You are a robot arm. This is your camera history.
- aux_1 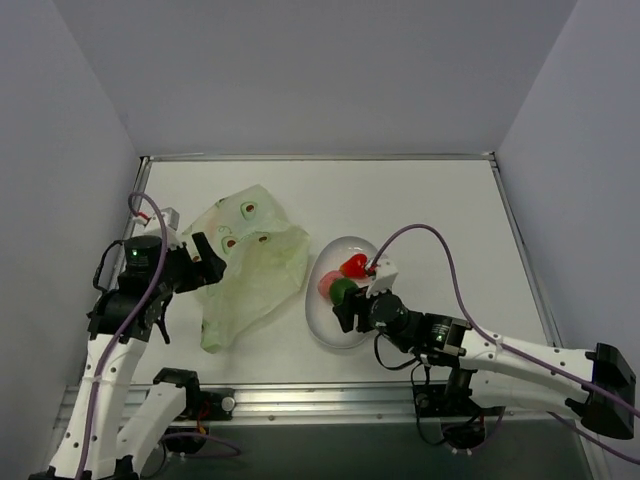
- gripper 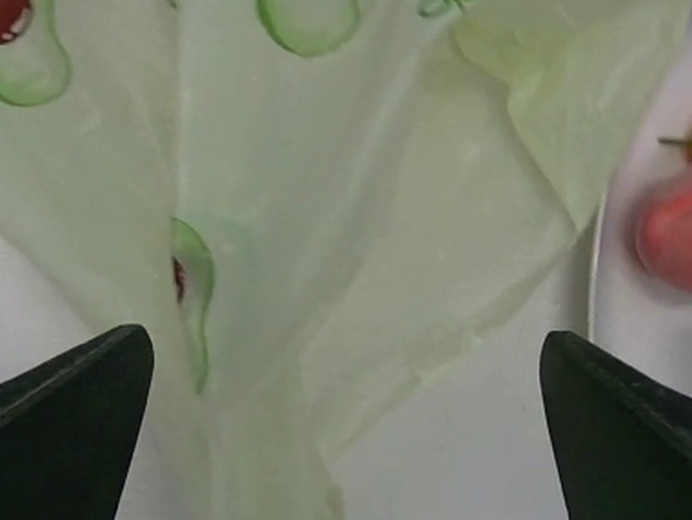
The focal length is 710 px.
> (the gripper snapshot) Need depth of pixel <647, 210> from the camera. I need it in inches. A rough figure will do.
15
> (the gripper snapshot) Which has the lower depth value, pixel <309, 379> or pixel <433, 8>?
pixel <433, 8>
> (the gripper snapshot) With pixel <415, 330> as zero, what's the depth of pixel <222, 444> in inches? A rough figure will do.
-6
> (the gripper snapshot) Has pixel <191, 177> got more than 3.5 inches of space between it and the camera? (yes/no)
Yes
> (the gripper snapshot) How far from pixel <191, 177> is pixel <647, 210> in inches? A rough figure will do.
11
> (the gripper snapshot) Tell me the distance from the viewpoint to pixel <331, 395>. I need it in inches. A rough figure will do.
14
